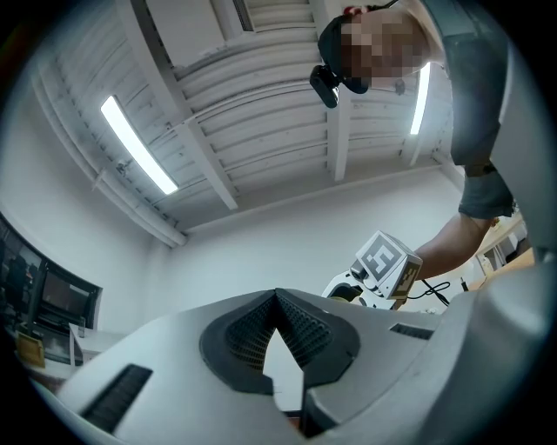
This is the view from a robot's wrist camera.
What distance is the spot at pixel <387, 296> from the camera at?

Looks like 13.5 centimeters.

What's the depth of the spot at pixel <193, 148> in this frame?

Somewhere near 97.1 centimeters.

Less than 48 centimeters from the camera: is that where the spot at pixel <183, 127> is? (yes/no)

No.

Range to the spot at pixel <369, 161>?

It's about 155.8 centimeters away.

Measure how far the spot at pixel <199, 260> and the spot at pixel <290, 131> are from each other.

Around 184.8 centimeters.

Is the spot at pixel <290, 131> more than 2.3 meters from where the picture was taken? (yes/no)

No.

